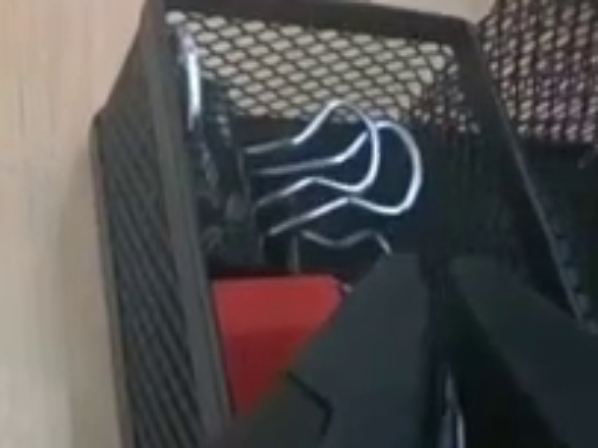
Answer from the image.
Q1. what is distance between the spot at (25,299) and the spot at (575,225)
Answer in centimetres. Leave out the unit.
A1. 8.1

Q2. Find the distance between the spot at (434,19) and the spot at (466,134). Answer in centimetres. Leave out the unit.
A2. 1.8

Q3. What's the spatial distance between the spot at (184,86) and the spot at (428,28), in centimetres? Leave out the unit.
A3. 3.8

Q4. Depth estimate for the spot at (466,134), please. Answer in centimetres. Leave out the unit.
A4. 14.7

